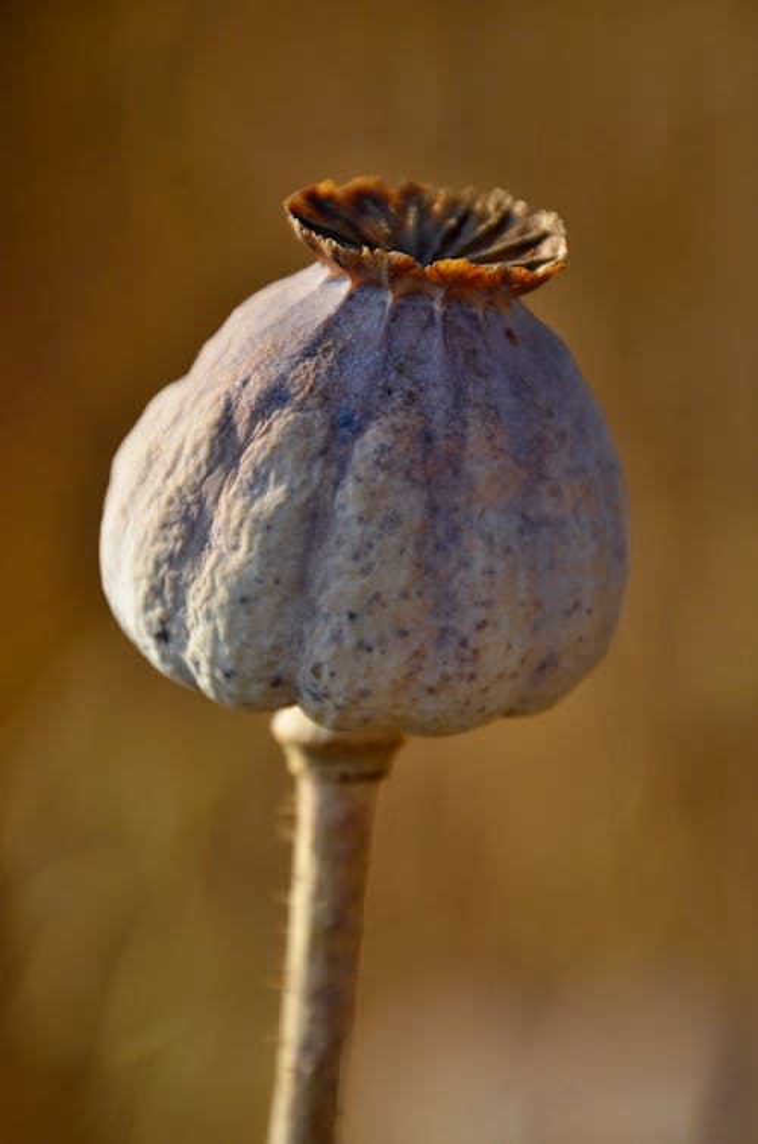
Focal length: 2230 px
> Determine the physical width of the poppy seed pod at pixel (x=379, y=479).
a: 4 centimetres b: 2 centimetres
a
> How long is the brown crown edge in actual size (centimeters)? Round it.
2 centimetres
